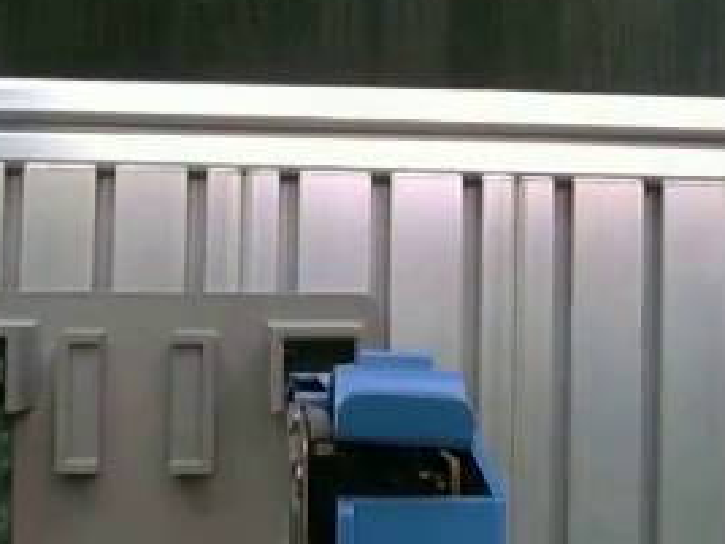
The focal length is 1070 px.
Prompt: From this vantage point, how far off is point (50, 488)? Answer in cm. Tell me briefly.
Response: It's 44.1 centimeters away.

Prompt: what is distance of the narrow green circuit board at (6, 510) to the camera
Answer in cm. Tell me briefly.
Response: The depth is 43.6 centimeters.

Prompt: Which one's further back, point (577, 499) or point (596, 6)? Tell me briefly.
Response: Point (596, 6) lies farther out.

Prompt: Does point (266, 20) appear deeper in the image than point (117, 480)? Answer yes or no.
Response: Yes.

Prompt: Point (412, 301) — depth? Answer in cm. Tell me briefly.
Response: Close to 46.6 centimeters.

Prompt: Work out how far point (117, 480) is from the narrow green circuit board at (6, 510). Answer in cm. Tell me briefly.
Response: Roughly 4.7 centimeters in a straight line.

